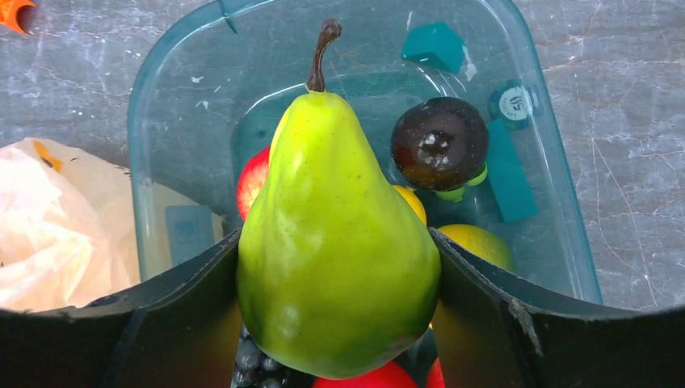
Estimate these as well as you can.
<question>In camera-relative terms, what left/right, up/down and forward/back movement carries the green pear at pixel (338, 275) to the position of the dark plum at pixel (439, 141)?
A: left by 6.2 centimeters, then up by 5.6 centimeters, then forward by 12.3 centimeters
B: right by 6.2 centimeters, then down by 5.6 centimeters, then forward by 12.3 centimeters
C: right by 6.2 centimeters, then up by 5.6 centimeters, then forward by 12.3 centimeters
D: left by 6.2 centimeters, then down by 5.6 centimeters, then forward by 12.3 centimeters</question>
<answer>C</answer>
<question>With fingers that open to 9 centimeters, is the dark plum at pixel (439, 141) narrow enough for the gripper to close around it?
A: Yes
B: No</question>
<answer>A</answer>
<question>From the viewpoint of the camera, is the teal plastic tray at pixel (212, 44) to the right or left of the dark plum at pixel (439, 141)?
A: left
B: right</question>
<answer>A</answer>
